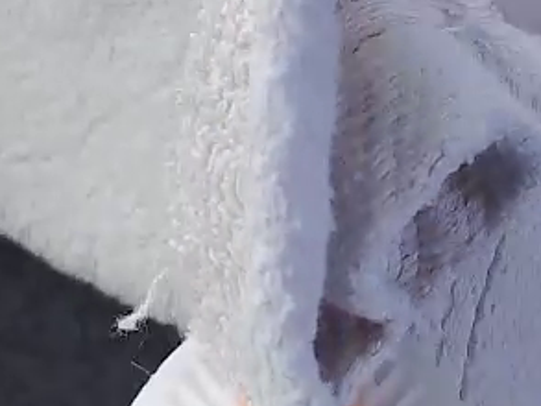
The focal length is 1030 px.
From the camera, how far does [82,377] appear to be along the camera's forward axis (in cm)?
23.0

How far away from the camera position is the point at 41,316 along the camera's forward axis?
239 millimetres

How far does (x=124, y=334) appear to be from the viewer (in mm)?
230

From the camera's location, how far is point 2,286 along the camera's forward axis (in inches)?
9.68

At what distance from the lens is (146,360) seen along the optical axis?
22.6 centimetres
